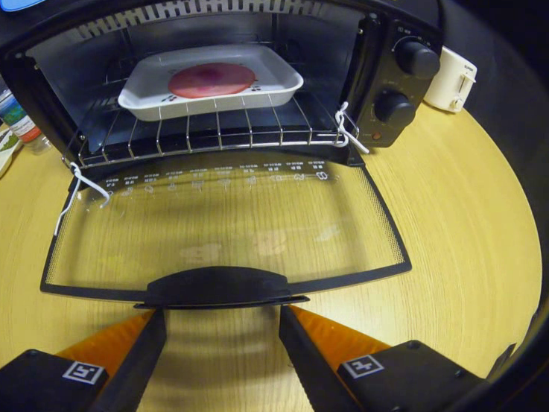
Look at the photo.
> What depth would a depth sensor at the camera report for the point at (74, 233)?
0.158 m
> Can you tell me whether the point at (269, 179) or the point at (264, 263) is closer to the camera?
the point at (264, 263)
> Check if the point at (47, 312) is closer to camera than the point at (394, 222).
yes
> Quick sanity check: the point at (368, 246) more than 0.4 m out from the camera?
no
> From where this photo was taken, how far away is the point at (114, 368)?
0.057 m
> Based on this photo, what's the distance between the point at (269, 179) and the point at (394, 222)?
0.129 m
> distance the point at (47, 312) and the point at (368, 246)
0.284 m
